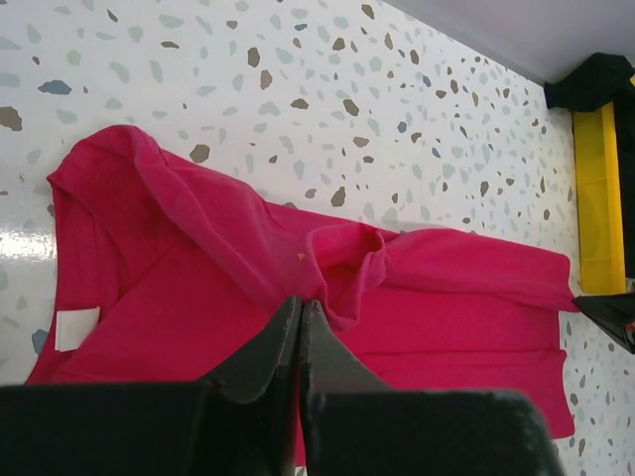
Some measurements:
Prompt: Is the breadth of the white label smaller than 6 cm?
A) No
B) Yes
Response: B) Yes

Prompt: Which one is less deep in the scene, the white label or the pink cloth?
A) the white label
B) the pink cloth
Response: A) the white label

